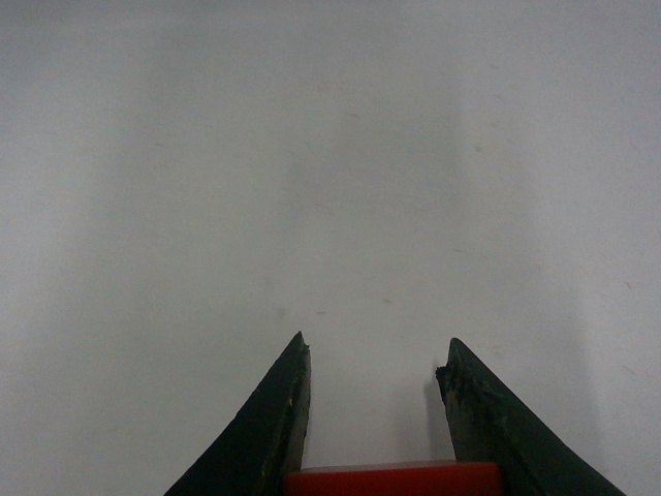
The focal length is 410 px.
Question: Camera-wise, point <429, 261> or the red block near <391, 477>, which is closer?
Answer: The red block near <391, 477>.

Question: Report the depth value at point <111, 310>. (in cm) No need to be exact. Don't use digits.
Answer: Thirteen centimetres.

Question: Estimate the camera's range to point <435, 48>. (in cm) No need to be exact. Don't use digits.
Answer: Sixteen centimetres.

